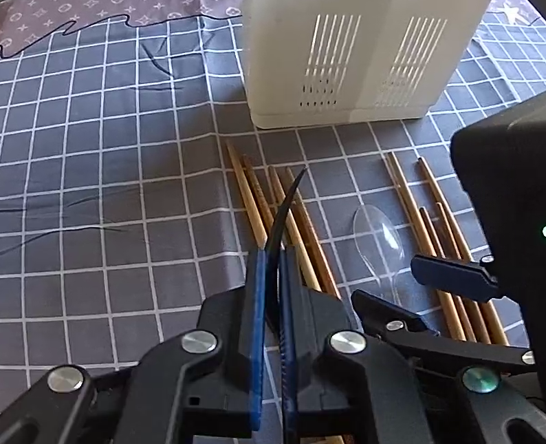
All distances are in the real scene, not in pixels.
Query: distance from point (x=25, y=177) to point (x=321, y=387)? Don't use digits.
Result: twenty-five centimetres
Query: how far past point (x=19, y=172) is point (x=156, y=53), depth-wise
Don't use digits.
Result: six centimetres
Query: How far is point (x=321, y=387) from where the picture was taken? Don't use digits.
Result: eight centimetres
